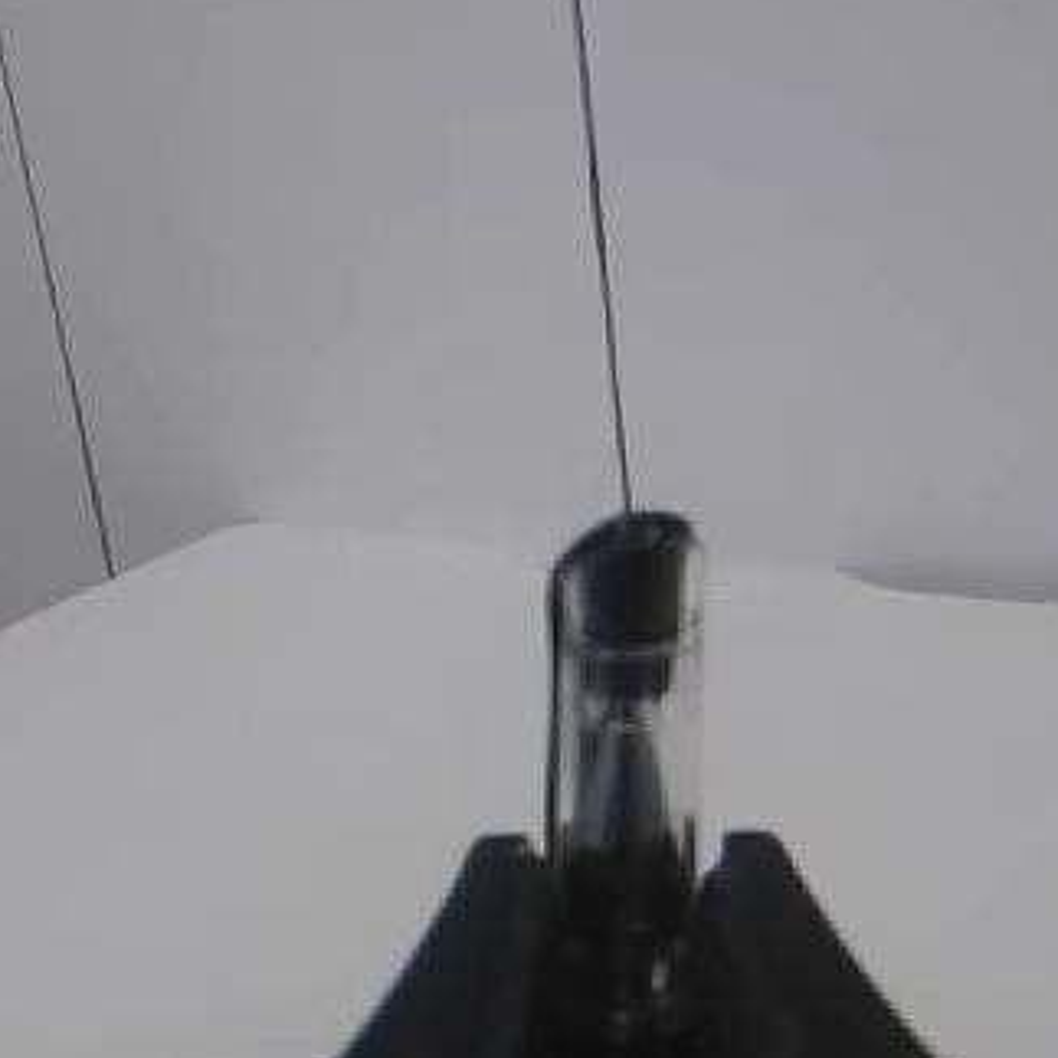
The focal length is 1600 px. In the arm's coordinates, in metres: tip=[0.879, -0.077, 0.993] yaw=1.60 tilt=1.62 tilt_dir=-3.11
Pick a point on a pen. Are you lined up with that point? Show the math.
Pen: pixel (627, 800)
Where the gripper would land, going straight down: (616, 880)
Offset right in the image ≈ 0.002 m
Offset up in the image ≈ -0.008 m (measured parallel to the ground, though from here the point appears above the landing spot)
Image right, in the arm's axes = (cos(yaw), sin(yaw)) = (cos(1.60), sin(1.60)) = (-0.029, 1.000)
Image up, in the arm's axes = (-sin(yaw), cos(yaw)) = (-1.000, -0.029)
Move = offset right × image right + offset up × image up = 0.002 × (-0.029, 1.000) + (-0.008) × (-1.000, -0.029) = (0.008, 0.002) m
New position = tip + move = (0.879, -0.077) + (0.008, 0.002) = (0.887, -0.075) m
Distance to move = √(0.008² + 0.002²) = 0.008 m
Lined up (within 0.02 m)? 0.008 < 0.02, so yes
